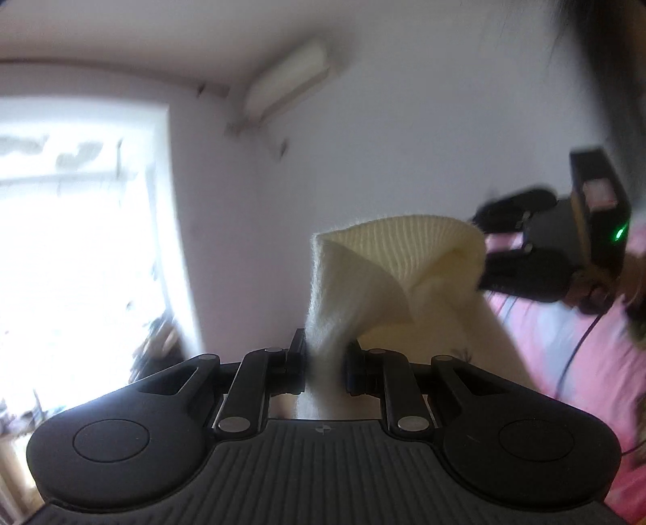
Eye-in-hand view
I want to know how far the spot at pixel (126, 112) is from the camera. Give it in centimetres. Maybe 150.2 cm.
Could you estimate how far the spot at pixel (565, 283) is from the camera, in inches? 6.3 in, roughly.
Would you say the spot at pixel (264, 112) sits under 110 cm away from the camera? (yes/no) no
